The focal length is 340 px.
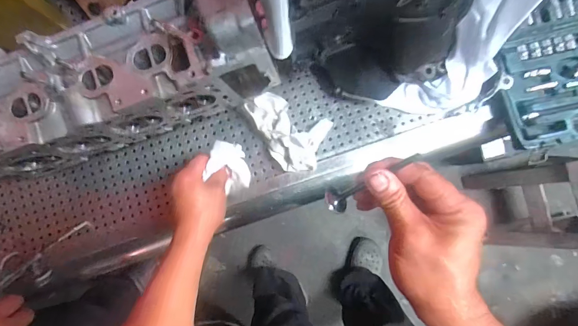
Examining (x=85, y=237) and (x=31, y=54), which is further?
(x=85, y=237)

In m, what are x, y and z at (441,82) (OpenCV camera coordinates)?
(0.258, -0.135, 0.569)

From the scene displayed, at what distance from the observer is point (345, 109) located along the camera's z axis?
613 millimetres

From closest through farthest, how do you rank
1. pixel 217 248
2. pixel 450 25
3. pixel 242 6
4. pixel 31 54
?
pixel 242 6 → pixel 31 54 → pixel 450 25 → pixel 217 248

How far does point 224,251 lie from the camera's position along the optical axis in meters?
1.214

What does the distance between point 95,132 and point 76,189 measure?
21.1 cm

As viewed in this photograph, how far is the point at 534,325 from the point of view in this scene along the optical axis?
1.214m

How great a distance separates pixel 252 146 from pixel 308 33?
0.225 meters

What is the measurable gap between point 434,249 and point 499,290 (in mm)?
1283

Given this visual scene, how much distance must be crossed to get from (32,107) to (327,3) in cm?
38.4

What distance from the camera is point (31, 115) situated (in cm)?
41.6

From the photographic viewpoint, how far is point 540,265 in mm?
1217

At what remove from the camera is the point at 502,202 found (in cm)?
116.6

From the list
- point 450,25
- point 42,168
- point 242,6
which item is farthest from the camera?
point 42,168

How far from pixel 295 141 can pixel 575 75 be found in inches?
19.00

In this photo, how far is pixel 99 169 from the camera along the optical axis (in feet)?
1.996

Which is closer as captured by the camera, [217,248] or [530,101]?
[530,101]

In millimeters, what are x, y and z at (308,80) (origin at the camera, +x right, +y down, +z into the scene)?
(36, -153, 623)

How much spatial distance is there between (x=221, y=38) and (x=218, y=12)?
2.6cm

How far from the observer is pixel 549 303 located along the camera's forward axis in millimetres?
1211

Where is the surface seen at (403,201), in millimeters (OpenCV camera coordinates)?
(87, 29, 256)

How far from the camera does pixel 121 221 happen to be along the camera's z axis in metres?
0.594
